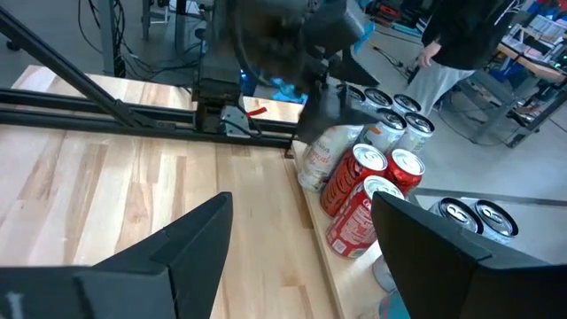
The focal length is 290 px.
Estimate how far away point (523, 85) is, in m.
2.744
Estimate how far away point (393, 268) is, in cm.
9.1
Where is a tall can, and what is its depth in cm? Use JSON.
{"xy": [420, 129], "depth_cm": 46.5}
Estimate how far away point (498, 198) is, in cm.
231.6
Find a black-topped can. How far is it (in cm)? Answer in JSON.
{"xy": [449, 208], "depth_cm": 33.4}
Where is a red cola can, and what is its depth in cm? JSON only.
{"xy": [363, 163], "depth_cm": 40.4}
